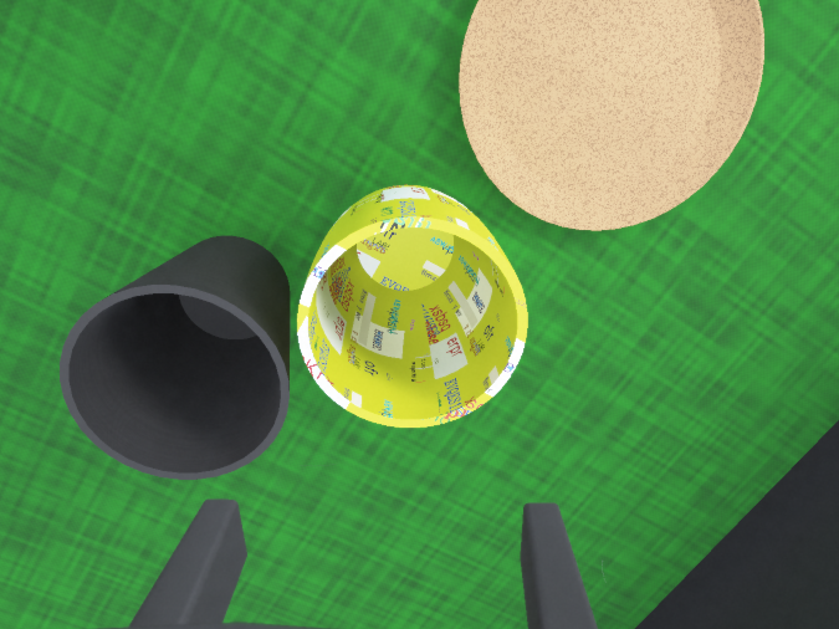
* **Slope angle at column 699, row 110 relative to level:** 0 deg
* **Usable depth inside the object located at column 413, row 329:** 9.7 cm
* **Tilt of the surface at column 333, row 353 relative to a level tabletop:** 89 deg
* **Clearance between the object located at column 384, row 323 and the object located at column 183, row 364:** 0.8 cm
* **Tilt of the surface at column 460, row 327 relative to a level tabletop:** 82 deg
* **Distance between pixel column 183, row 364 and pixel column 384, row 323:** 9.0 cm
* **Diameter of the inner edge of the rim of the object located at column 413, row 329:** 7.1 cm
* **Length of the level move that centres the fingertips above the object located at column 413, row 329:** 3.0 cm
